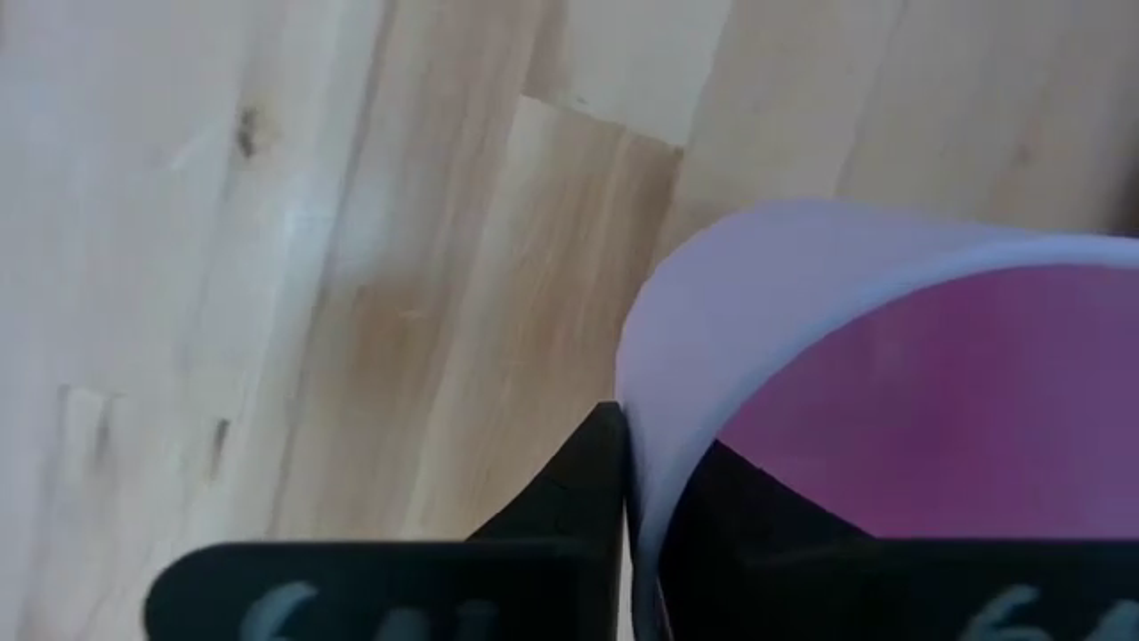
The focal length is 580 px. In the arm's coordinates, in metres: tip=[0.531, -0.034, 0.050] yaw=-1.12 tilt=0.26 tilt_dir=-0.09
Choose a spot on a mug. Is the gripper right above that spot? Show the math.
Mug: pixel (961, 410)
Where the gripper would land: (590, 376)
Error right in the image ≈ 0.076 m
Error up in the image ≈ -0.001 m
Image right, in the arm's axes = (cos(yaw), sin(yaw)) = (cos(-1.12), sin(-1.12)) = (0.436, -0.900)
Image up, in the arm's axes = (-sin(yaw), cos(yaw)) = (0.900, 0.436)
Move = error right * image right + error up * image up = 0.076 * (0.436, -0.900) + (-0.001) * (0.900, 0.436) = (0.032, -0.069) m
Target = tip + move = (0.531, -0.034) + (0.032, -0.069) = (0.563, -0.103) m
Length of the move = sqrt(0.032^2 + (-0.069)^2) = 0.076 m
Lined up (within 0.02 m)? 0.076 >= 0.02, so no
